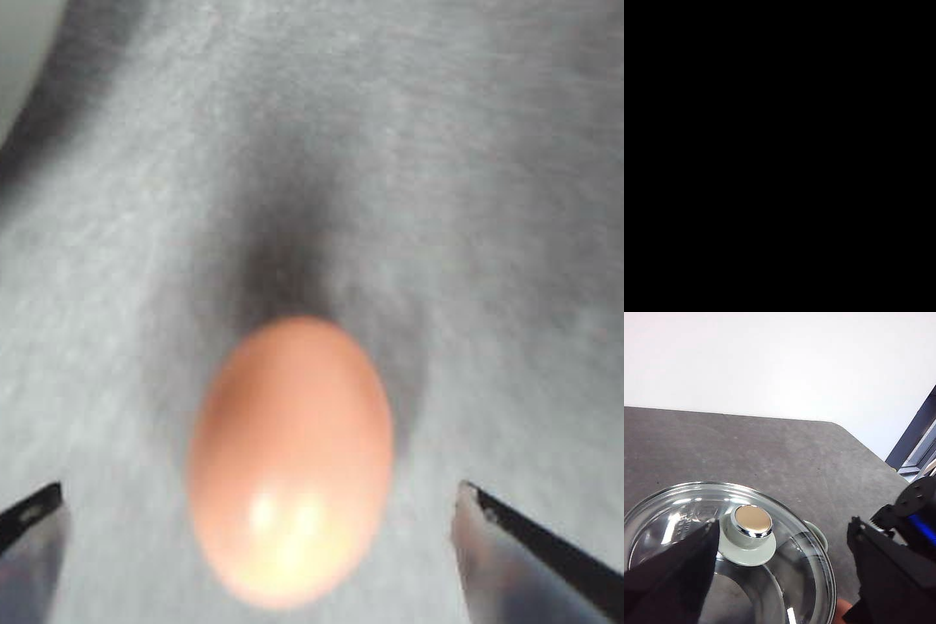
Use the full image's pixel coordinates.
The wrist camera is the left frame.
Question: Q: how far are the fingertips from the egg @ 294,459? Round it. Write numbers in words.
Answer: two centimetres

